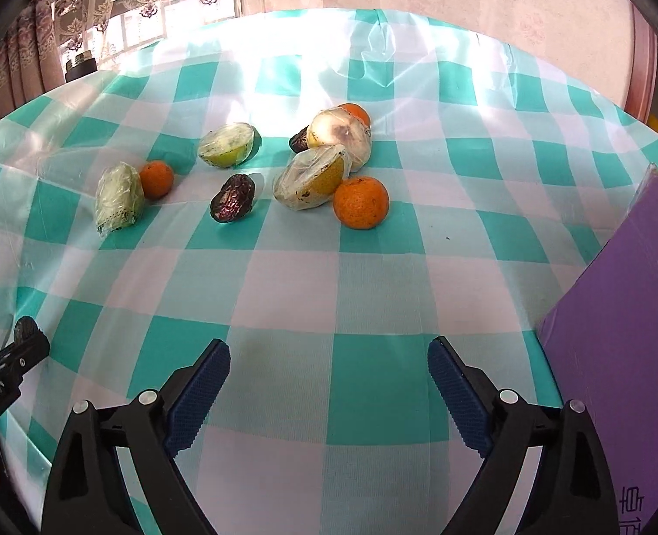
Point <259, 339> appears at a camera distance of 5 inches.
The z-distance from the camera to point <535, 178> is 9 inches.
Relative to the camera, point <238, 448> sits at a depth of 4 inches.
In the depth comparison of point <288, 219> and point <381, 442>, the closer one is point <381, 442>.
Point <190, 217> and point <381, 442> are 8 inches apart.
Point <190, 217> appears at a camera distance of 8 inches.
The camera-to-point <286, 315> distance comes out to 6 inches.
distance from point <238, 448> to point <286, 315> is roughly 3 inches
